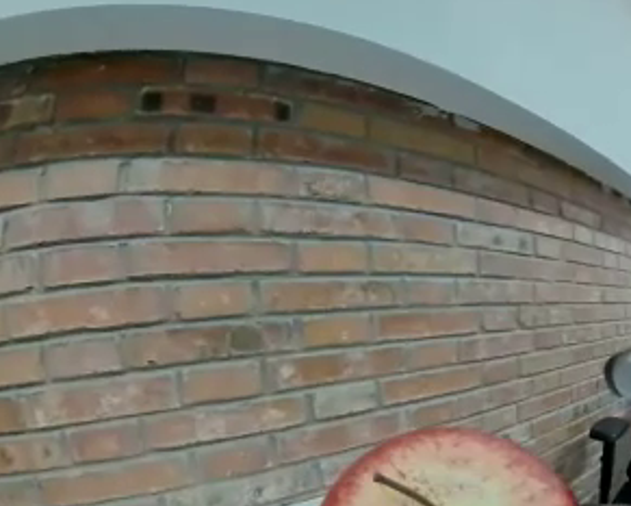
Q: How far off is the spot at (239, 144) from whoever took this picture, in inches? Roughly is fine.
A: 21
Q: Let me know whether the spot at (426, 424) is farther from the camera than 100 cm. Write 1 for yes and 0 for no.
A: 0
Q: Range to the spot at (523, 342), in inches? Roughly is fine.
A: 24
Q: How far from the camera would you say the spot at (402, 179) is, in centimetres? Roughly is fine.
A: 59
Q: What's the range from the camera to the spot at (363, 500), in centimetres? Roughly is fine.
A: 6
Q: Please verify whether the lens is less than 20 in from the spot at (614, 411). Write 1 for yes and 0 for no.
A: 0
